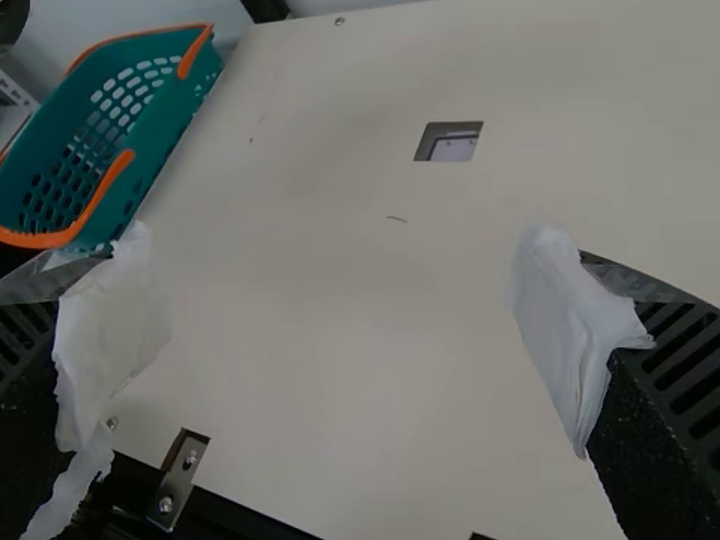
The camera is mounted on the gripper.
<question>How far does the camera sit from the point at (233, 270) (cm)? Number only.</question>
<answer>61.9</answer>
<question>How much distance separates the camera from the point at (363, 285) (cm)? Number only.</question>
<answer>54.0</answer>
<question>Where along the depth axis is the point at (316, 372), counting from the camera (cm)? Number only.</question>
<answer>51.3</answer>
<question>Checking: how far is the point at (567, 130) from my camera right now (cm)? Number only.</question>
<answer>53.0</answer>
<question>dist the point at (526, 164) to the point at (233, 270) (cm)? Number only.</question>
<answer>31.1</answer>
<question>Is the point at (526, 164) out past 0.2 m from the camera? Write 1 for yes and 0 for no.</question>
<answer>1</answer>
